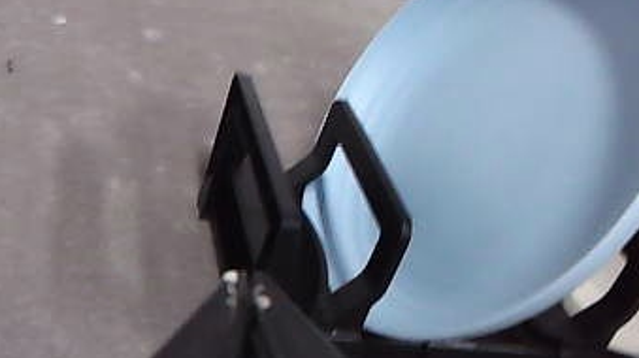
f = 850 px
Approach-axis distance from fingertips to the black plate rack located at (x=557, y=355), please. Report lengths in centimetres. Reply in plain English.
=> The black plate rack located at (x=557, y=355) lies ahead of the gripper tips, along the gripper axis, by 21.1 centimeters.
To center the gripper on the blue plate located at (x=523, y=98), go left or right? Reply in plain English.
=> The blue plate located at (x=523, y=98) is positioned to the gripper's right.
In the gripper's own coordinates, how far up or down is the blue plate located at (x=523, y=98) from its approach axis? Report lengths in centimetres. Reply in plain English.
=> For the arm to point straight at the blue plate located at (x=523, y=98), its up/down shift in the gripper frame is 5.2 centimeters down.
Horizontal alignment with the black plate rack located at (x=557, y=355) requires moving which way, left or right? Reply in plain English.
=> Relative to my fingers, the black plate rack located at (x=557, y=355) is on my right.
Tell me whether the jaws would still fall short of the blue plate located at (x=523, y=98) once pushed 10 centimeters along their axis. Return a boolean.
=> true
